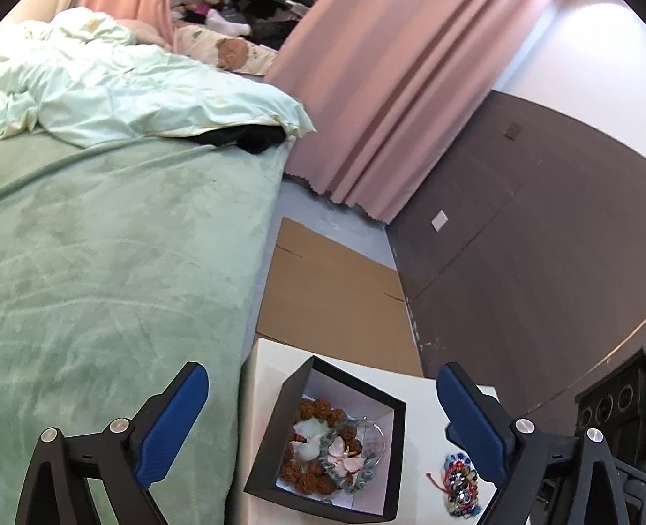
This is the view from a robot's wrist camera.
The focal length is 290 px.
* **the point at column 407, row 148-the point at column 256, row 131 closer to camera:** the point at column 256, row 131
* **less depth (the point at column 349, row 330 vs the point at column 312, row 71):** the point at column 349, row 330
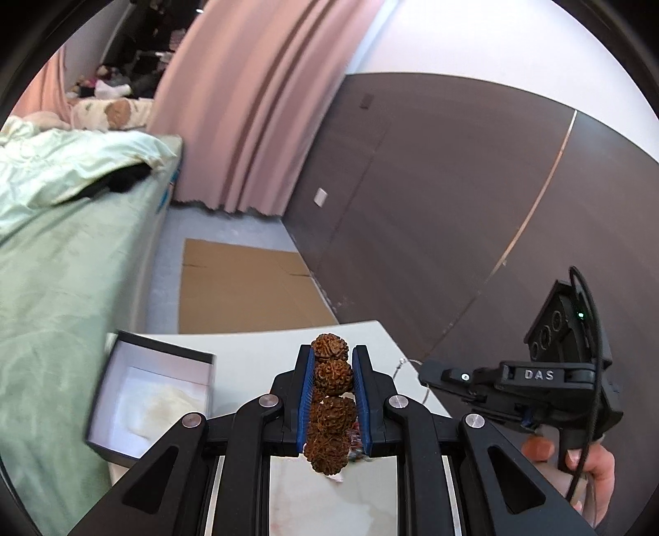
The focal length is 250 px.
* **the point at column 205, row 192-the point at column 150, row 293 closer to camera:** the point at column 150, row 293
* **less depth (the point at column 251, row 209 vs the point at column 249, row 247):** the point at column 249, row 247
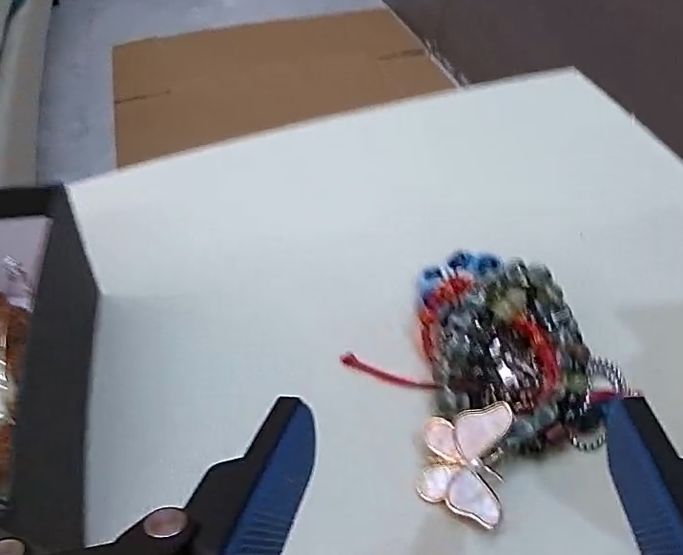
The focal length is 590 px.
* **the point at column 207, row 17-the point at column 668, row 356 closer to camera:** the point at column 668, row 356
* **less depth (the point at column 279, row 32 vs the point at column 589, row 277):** the point at column 589, row 277
